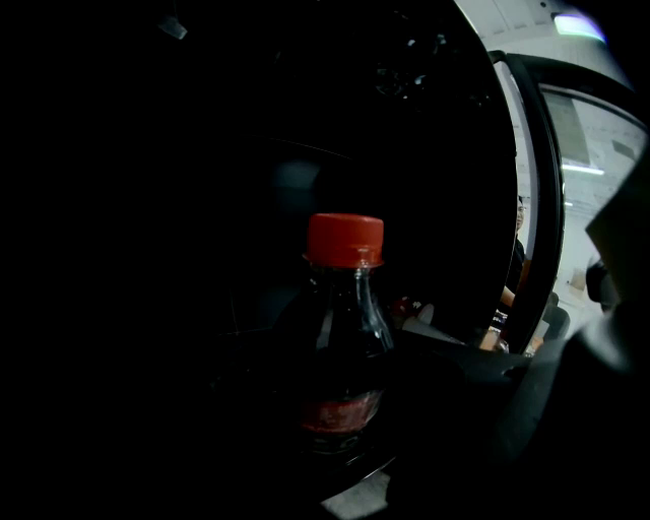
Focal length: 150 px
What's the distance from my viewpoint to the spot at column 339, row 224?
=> 7.7 cm
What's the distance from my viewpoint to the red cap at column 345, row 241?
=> 7.8 cm
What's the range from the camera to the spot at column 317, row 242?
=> 8.2 cm
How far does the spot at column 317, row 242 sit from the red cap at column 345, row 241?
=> 1.5 cm
